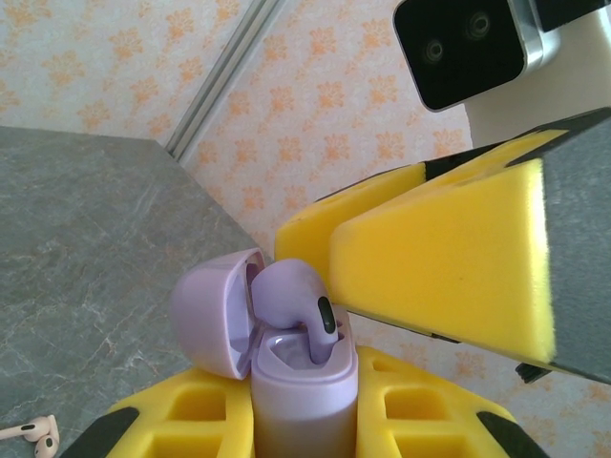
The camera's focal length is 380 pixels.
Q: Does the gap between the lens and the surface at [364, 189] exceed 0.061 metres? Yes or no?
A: yes
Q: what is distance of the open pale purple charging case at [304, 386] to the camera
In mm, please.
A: around 62 millimetres
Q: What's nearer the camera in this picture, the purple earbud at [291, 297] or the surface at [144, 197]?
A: the purple earbud at [291, 297]
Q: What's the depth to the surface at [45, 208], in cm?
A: around 43.6 centimetres
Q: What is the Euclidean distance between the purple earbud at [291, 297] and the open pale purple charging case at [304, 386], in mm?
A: around 20 millimetres
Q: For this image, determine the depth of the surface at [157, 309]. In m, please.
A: around 0.428 metres
